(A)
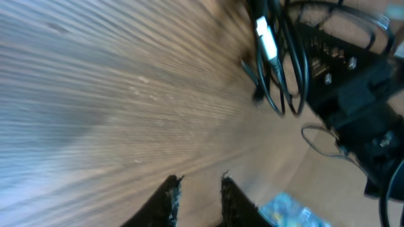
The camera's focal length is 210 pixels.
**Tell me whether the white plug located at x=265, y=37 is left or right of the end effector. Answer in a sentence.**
From the hand's current position, the white plug located at x=265, y=37 is to the right.

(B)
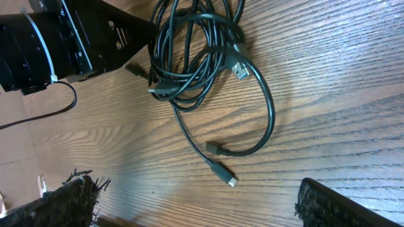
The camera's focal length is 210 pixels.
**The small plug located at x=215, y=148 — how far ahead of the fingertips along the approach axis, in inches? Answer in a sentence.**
Moving straight along its axis, the tool tip reaches the level of the small plug located at x=215, y=148 after 4.7 inches.

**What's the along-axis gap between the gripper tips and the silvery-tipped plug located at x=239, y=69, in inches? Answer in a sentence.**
Only counting the approach direction, the silvery-tipped plug located at x=239, y=69 is forward of the fingertip plane by 4.6 inches.

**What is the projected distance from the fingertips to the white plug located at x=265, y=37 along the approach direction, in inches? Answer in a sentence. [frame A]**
The forward offset of the white plug located at x=265, y=37 from the gripper's fingertips along the tool axis is 5.4 inches.

